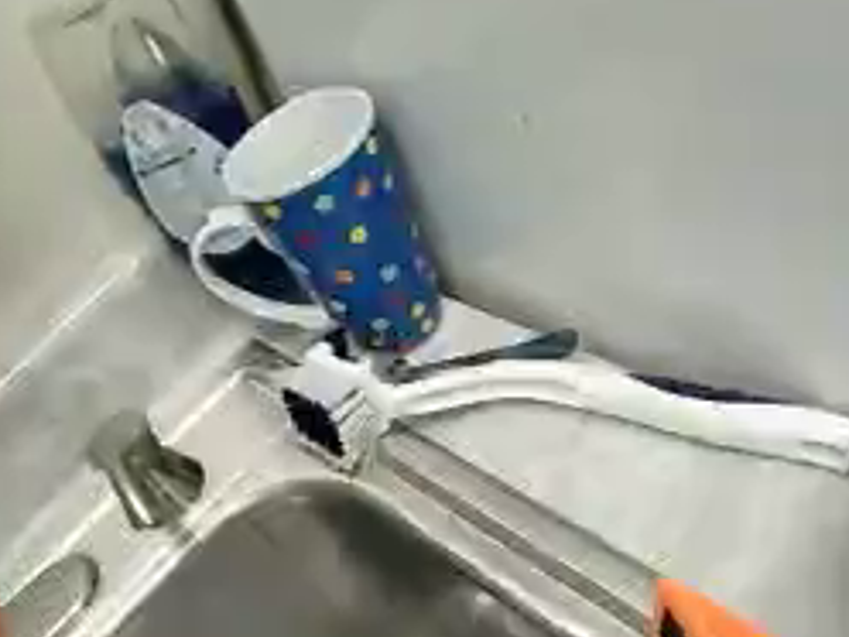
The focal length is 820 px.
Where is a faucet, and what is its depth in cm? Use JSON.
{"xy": [155, 481], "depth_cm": 49.6}
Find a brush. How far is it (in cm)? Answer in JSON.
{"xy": [337, 402], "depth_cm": 43.6}
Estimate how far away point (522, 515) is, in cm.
40.3
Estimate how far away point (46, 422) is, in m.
0.54
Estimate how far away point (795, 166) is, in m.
0.28
